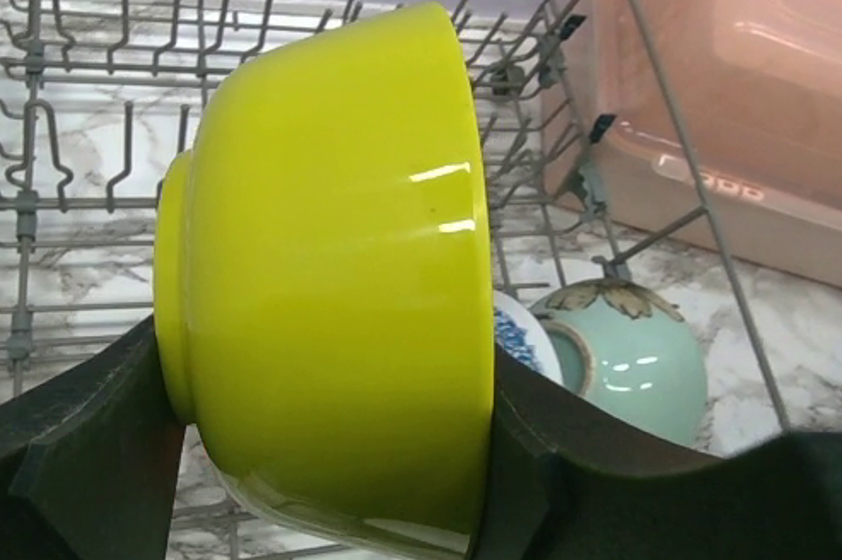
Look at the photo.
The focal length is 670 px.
Judging from the image, the lime-yellow bowl located at 332,277 is about 9 cm long.
